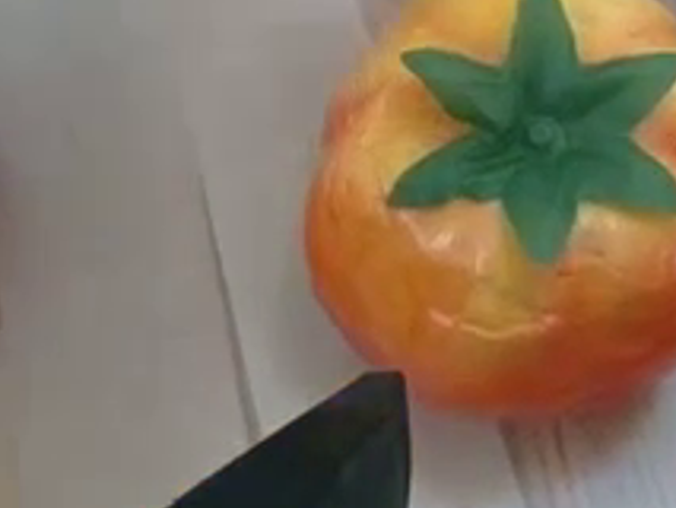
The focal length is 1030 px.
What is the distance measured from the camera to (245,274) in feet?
0.732

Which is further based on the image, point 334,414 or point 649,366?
point 649,366

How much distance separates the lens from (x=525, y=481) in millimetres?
198

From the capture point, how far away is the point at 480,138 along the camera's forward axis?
0.163 meters

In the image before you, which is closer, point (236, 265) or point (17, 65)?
point (236, 265)

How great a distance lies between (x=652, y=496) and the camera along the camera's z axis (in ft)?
0.634

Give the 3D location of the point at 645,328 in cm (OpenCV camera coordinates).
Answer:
(5.0, 1.2, 16.1)

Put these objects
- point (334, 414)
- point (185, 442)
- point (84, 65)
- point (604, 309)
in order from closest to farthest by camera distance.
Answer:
point (334, 414) → point (604, 309) → point (185, 442) → point (84, 65)

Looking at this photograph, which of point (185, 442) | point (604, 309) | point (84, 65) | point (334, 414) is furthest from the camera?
point (84, 65)

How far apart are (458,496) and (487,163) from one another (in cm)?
7.1

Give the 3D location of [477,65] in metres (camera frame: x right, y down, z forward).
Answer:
(0.022, -0.030, 0.163)

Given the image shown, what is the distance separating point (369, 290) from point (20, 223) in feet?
0.314

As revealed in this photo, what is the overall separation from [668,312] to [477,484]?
0.191 ft

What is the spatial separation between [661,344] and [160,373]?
10.2 cm

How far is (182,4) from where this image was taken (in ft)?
0.838

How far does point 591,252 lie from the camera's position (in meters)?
0.155

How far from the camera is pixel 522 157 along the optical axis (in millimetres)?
160

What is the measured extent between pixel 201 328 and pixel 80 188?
43 millimetres

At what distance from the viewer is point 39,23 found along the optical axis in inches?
10.09

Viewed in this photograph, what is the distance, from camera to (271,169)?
233mm

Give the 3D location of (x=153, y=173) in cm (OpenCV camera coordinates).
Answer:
(-3.8, -1.8, 23.6)

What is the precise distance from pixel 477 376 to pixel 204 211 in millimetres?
86

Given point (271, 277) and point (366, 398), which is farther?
point (271, 277)
